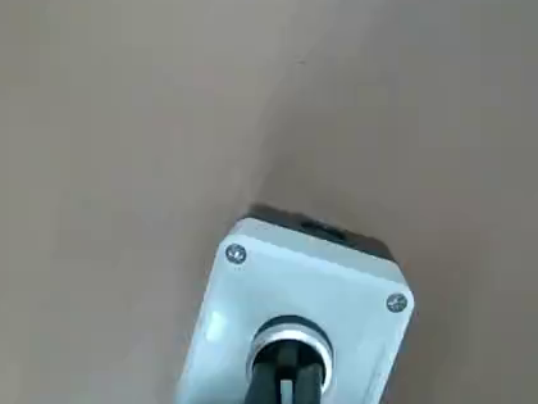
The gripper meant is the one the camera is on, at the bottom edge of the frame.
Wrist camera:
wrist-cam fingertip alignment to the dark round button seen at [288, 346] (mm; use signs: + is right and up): -1, +11
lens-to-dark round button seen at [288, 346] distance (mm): 159
